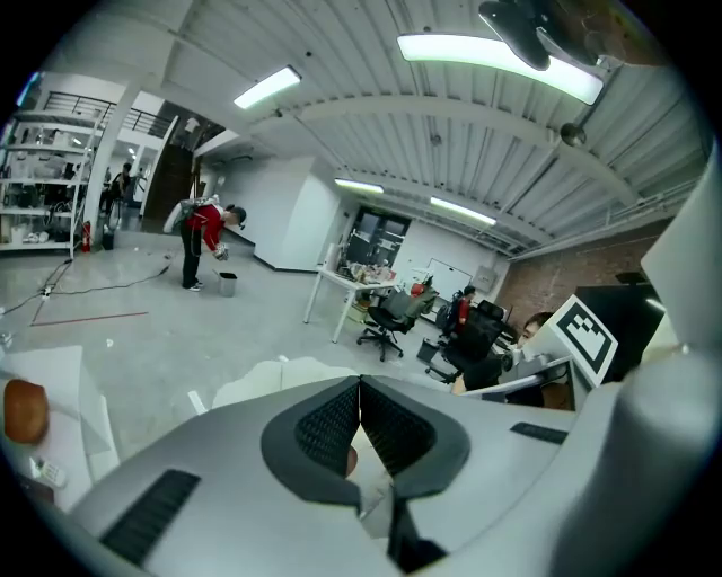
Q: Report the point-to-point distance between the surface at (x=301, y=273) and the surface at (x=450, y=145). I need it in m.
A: 3.98 meters
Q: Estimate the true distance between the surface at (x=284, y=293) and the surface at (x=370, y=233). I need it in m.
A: 3.06 meters
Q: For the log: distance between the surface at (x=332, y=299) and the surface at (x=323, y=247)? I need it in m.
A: 2.01 meters
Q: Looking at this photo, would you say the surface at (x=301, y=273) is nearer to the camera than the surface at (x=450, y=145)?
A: No
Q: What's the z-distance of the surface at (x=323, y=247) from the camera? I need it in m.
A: 4.49 meters
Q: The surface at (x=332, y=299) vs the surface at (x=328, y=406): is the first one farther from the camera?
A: Yes
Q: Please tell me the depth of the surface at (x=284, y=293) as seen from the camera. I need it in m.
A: 2.61 meters
